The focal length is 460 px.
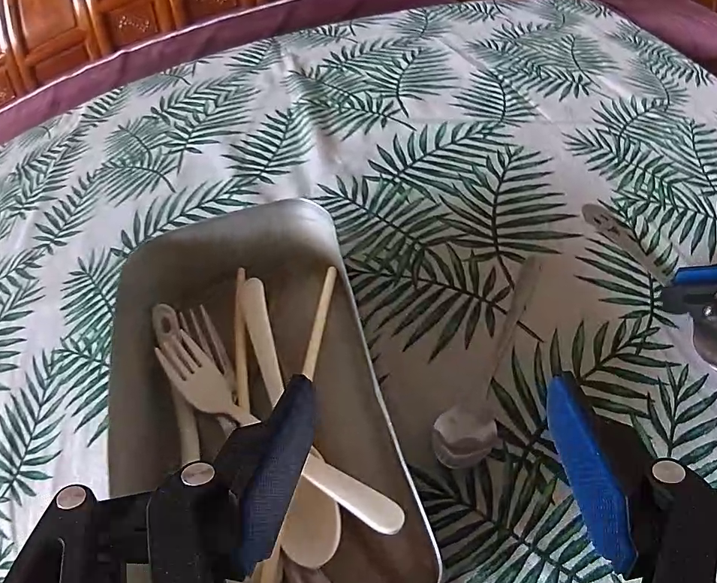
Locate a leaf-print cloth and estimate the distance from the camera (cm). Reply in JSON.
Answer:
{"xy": [435, 116], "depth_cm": 36.6}

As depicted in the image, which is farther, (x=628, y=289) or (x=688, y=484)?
(x=628, y=289)

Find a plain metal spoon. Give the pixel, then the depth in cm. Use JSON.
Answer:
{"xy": [473, 424], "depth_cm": 20.5}

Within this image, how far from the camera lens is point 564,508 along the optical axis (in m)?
0.176

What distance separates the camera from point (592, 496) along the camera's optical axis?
3.19 inches

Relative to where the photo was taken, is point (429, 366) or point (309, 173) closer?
point (429, 366)

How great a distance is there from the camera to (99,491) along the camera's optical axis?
207mm

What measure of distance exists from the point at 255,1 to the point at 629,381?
117.6cm

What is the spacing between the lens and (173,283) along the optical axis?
0.254 meters

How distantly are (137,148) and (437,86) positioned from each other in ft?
0.982

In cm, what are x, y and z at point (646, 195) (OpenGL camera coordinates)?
(20.8, 6.9, -28.4)

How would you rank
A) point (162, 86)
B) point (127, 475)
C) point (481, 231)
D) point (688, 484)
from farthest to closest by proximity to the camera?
point (162, 86)
point (481, 231)
point (127, 475)
point (688, 484)

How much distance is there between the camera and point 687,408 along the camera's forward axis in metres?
0.190

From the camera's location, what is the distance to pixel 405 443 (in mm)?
208

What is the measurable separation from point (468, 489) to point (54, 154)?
537mm

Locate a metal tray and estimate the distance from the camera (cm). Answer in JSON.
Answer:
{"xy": [397, 582], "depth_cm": 16.9}

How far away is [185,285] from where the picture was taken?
259 millimetres

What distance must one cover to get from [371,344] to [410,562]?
0.114 metres

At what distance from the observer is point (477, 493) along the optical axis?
18.9 cm

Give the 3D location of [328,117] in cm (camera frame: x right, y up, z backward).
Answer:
(-3.0, 15.1, -38.5)

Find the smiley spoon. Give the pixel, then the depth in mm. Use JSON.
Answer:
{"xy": [612, 226], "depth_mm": 269}
